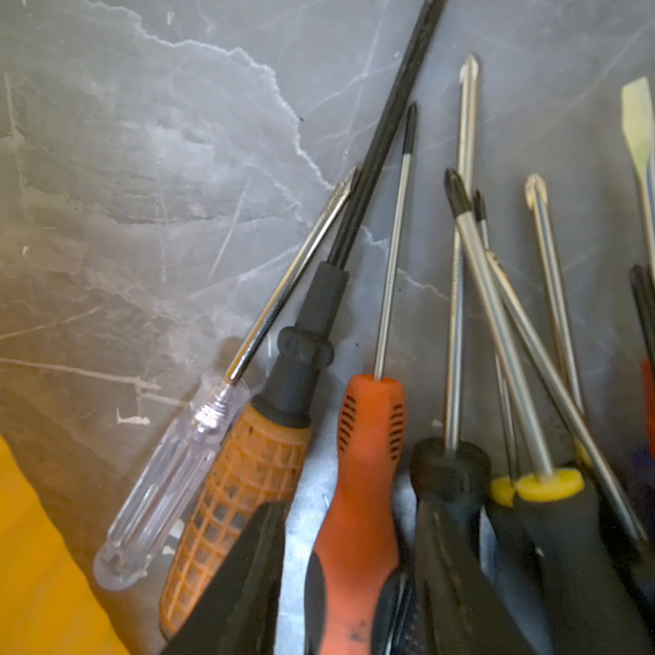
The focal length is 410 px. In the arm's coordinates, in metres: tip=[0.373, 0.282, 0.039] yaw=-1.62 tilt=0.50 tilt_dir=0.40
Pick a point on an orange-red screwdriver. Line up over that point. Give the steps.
Orange-red screwdriver: at (368, 463)
Spot straight below the gripper: (346, 505)
Error right in the image ≈ 0.005 m
Error up in the image ≈ 0.010 m
Image right, in the arm's axes = (cos(yaw), sin(yaw)) = (cos(-1.62), sin(-1.62)) = (-0.049, -0.999)
Image up, in the arm's axes = (-sin(yaw), cos(yaw)) = (0.999, -0.049)
Move = error right × image right + error up × image up = 0.005 × (-0.049, -0.999) + 0.010 × (0.999, -0.049) = (0.010, -0.005) m
Goal = tip + move = (0.373, 0.282) + (0.010, -0.005) = (0.383, 0.277) m
Distance to move = √(0.010² + (-0.005)²) = 0.011 m
Lined up before moving (within 0.02 m)? 0.011 < 0.02, so yes
